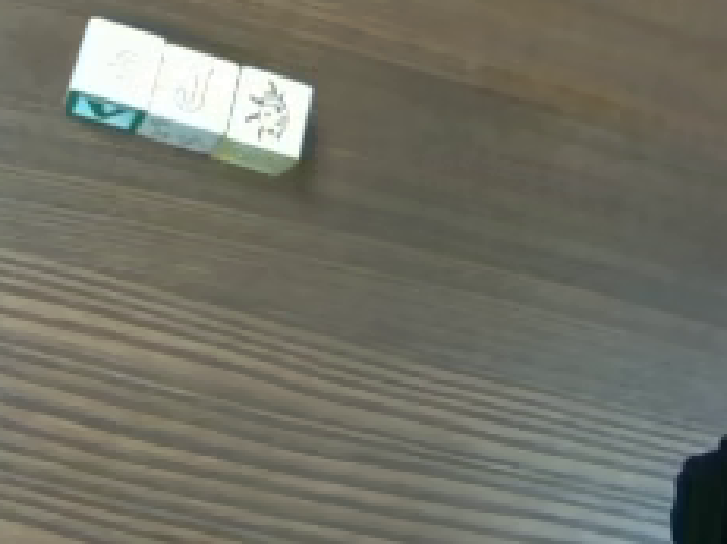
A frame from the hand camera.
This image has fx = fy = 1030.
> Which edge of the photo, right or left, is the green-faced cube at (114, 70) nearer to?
left
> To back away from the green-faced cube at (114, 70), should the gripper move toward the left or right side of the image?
right
